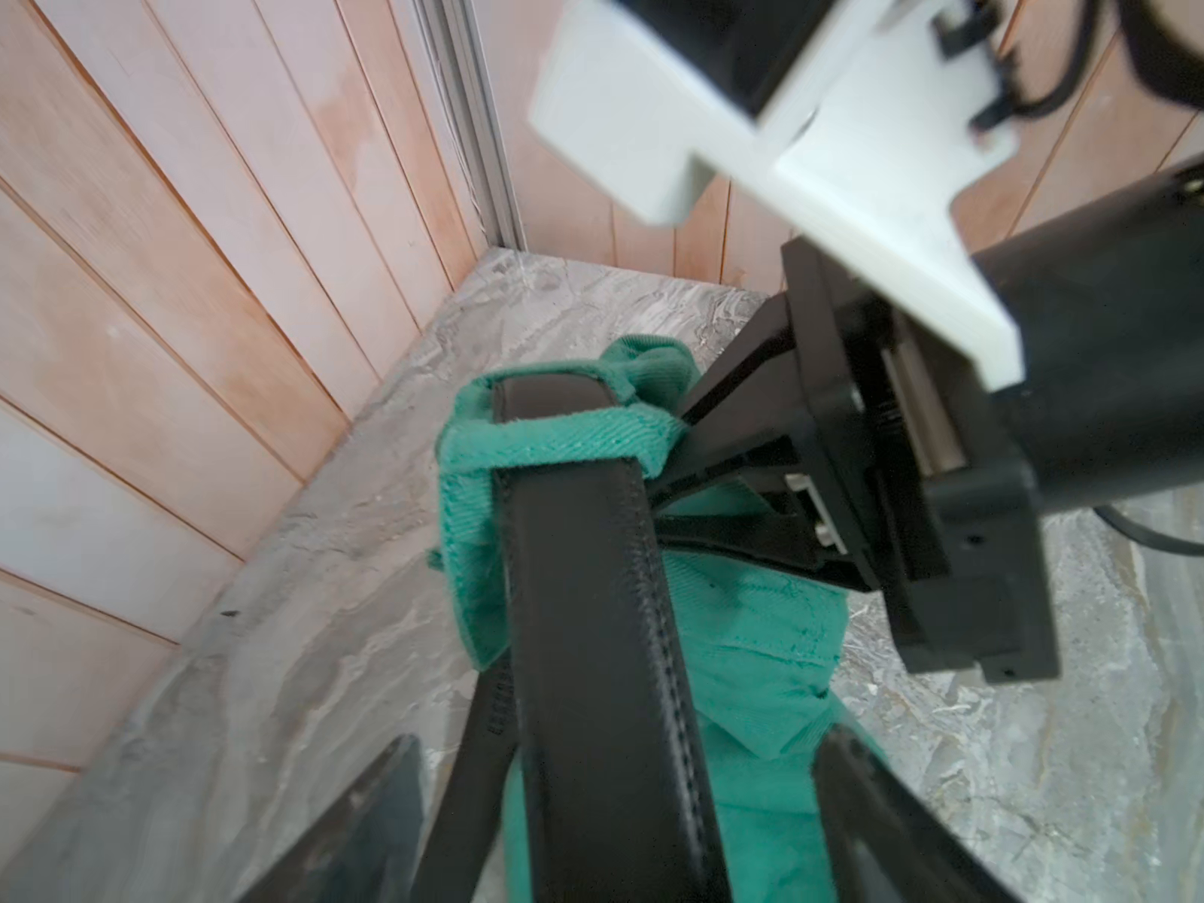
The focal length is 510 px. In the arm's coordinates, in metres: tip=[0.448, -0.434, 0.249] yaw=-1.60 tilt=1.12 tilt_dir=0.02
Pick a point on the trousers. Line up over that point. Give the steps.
Trousers: pixel (756, 642)
Going straight down, the gripper lands at: (664, 829)
Gap right in the image ≈ 0.038 m
Gap up in the image ≈ 0.039 m
Image right, in the arm's axes = (cos(yaw), sin(yaw)) = (cos(-1.60), sin(-1.60)) = (-0.029, -1.000)
Image up, in the arm's axes = (-sin(yaw), cos(yaw)) = (1.000, -0.029)
Move = gap right × image right + gap up × image up = 0.038 × (-0.029, -1.000) + 0.039 × (1.000, -0.029) = (0.038, -0.039) m
Target = tip + move = (0.448, -0.434) + (0.038, -0.039) = (0.486, -0.473) m
Distance to move = √(0.038² + (-0.039)²) = 0.054 m
Lined up already (within 0.02 m)? 0.054 ≥ 0.02, so no
